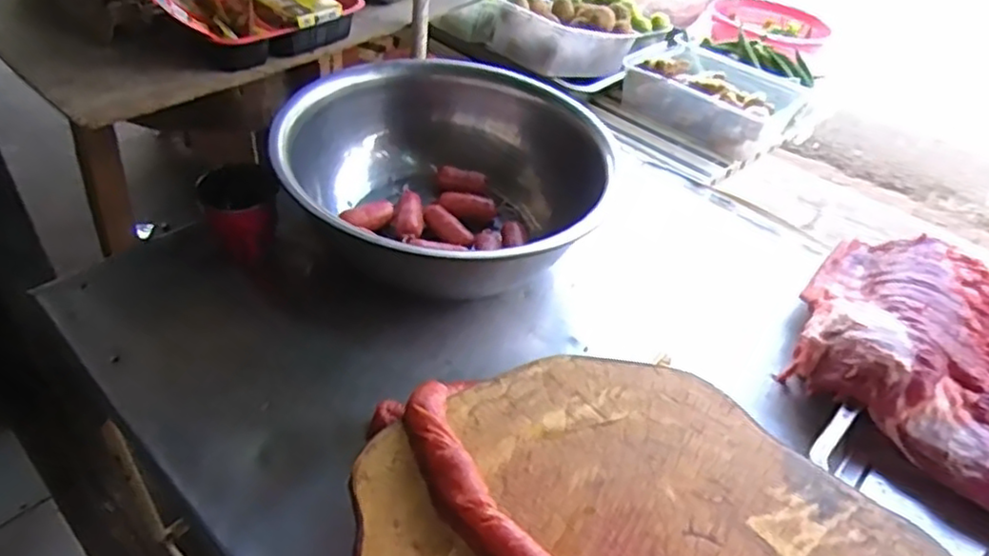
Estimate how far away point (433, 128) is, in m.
0.712
